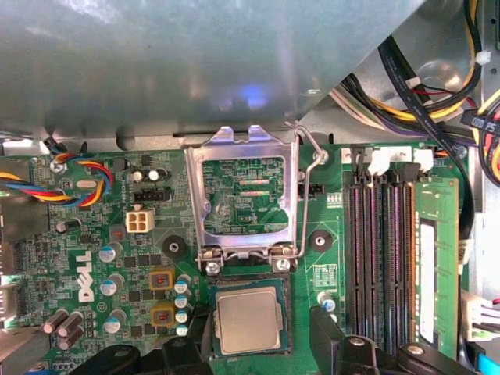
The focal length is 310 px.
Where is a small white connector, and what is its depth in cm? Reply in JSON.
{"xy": [423, 156], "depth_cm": 14.2}
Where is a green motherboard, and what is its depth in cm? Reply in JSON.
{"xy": [244, 189], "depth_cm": 16.0}
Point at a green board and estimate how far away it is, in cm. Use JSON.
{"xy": [49, 254], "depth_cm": 15.8}
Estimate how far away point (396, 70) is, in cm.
14.4
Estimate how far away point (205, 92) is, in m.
0.087
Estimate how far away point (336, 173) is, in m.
0.162
